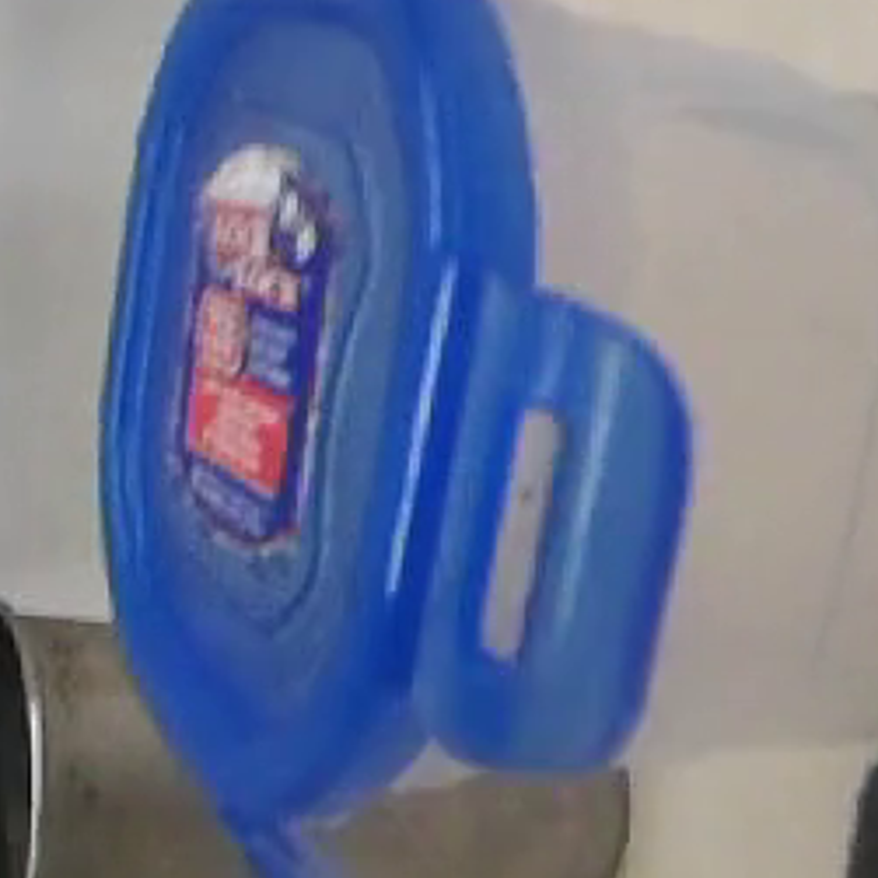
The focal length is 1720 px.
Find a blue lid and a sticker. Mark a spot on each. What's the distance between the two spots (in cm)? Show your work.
Blue lid: at (337, 355), depth ≈ 14.1 cm
Sticker: at (267, 222), depth ≈ 15.7 cm
Difference in the image plane ≈ 1.5 cm
Depth difference = 15.7 - 14.1 = 1.6 cm
Total distance = √(difference in the image plane² + depth difference²) = √(1.5² + 1.6²) = 2.2 cm
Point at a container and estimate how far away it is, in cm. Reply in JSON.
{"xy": [599, 390], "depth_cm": 12.6}
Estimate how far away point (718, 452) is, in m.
0.141
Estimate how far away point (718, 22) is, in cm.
40.2
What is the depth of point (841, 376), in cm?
14.8
